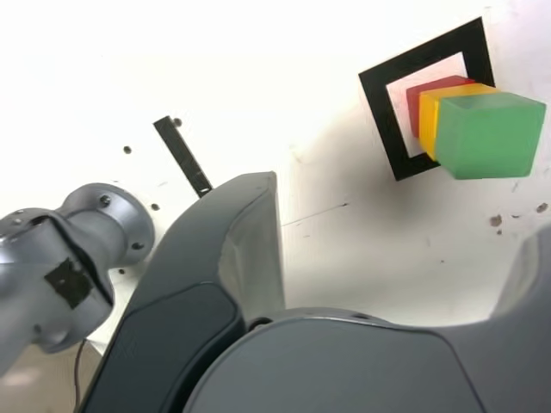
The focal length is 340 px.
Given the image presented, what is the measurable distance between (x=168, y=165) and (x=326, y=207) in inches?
6.58

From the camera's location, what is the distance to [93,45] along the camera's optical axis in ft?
0.976

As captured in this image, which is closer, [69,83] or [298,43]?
[298,43]

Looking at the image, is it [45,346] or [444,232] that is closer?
[45,346]

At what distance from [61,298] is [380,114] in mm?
313

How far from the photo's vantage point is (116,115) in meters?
0.325

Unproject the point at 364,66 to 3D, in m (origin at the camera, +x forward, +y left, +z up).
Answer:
(0.279, -0.077, 0.117)

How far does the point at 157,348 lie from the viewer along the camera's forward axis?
0.063 meters

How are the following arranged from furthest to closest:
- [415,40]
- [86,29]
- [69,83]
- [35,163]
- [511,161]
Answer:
[35,163], [69,83], [86,29], [415,40], [511,161]

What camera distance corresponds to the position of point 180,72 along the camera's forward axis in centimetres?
30.0

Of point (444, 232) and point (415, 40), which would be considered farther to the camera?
point (444, 232)

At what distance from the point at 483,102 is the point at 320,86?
0.450ft

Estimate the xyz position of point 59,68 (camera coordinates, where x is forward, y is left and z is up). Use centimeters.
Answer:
(31.1, 19.9, 13.0)

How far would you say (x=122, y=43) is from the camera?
0.294 m

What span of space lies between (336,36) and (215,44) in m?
0.101

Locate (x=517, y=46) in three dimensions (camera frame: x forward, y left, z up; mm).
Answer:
(260, -191, 125)

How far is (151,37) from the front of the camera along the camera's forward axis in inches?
11.37

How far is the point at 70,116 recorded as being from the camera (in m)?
0.331

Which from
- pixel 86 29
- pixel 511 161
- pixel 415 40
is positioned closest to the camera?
pixel 511 161

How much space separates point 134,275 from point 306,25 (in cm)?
34.0

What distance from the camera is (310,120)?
0.305 meters

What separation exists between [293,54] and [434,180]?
17.4cm

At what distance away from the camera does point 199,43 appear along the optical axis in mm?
286
